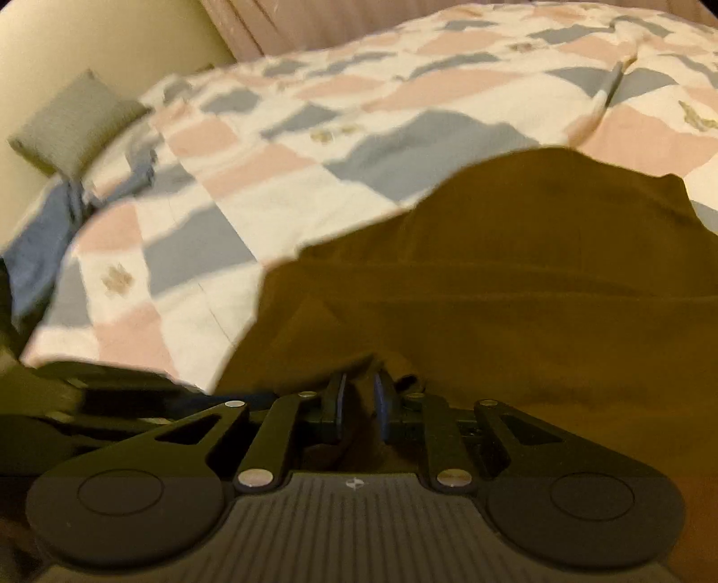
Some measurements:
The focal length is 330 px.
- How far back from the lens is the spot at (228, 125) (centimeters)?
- 55.0 centimeters
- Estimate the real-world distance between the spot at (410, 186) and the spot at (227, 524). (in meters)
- 0.261 meters
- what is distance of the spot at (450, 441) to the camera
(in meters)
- 0.071 meters
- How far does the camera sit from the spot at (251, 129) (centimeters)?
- 50.6 centimeters
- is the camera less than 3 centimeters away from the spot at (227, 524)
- nope
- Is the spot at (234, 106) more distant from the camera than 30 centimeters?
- yep
